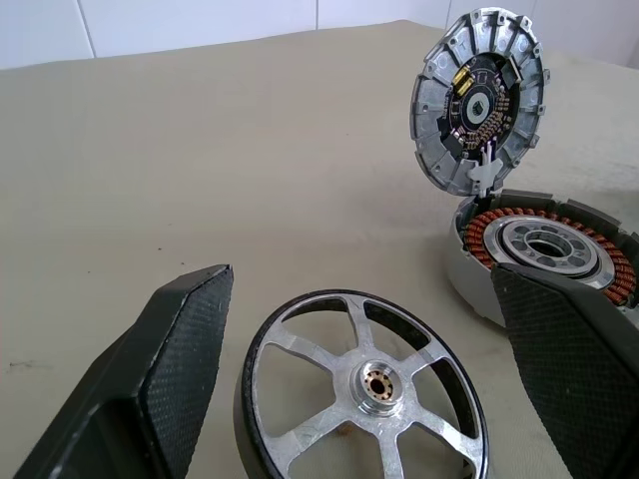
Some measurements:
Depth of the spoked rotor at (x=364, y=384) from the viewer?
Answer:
Approx. 4.7in
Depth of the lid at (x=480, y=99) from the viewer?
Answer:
Approx. 7.8in
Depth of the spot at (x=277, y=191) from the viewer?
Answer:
Approx. 10.6in
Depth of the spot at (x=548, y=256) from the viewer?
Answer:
Approx. 7.1in
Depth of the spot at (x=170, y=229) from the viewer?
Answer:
Approx. 9.1in
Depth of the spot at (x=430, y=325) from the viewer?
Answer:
Approx. 7.0in
